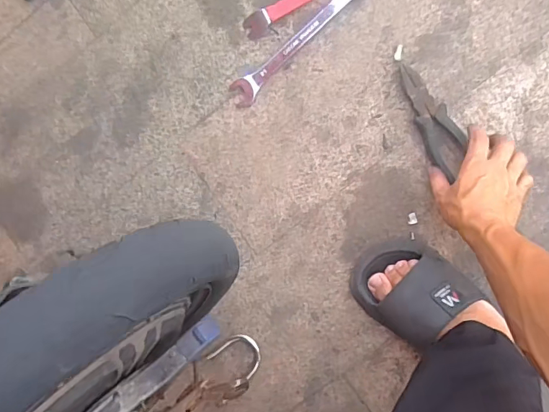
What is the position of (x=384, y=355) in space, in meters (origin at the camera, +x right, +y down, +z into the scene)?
(0.150, 0.201, 0.608)

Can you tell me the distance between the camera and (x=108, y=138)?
0.70 metres

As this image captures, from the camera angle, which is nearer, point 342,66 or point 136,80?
point 342,66

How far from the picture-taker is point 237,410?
2.154ft

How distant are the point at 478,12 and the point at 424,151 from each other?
0.19 metres

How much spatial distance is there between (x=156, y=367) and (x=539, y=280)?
0.33 m

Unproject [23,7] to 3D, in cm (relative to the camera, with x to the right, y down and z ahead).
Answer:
(-38.1, -30.4, 72.8)

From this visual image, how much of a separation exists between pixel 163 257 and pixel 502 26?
0.50 m

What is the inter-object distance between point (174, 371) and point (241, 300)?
23.9 cm

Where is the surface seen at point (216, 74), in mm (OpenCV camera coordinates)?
(-80, -187, 652)

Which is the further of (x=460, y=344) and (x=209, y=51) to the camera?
(x=209, y=51)

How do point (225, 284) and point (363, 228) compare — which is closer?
point (225, 284)

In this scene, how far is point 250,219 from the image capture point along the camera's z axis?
2.126 feet

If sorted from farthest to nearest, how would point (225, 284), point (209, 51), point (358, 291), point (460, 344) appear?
1. point (209, 51)
2. point (358, 291)
3. point (225, 284)
4. point (460, 344)

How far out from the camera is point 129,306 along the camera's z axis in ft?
1.09

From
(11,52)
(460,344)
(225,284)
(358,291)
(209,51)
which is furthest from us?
(11,52)

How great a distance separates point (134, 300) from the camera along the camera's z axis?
0.34 meters

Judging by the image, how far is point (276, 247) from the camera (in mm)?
641

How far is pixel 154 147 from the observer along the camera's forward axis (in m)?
0.68

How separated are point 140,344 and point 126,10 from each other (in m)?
0.51

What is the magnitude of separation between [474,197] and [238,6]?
413 mm

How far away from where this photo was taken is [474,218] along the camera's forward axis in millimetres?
461

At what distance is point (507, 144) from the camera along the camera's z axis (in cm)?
50.2
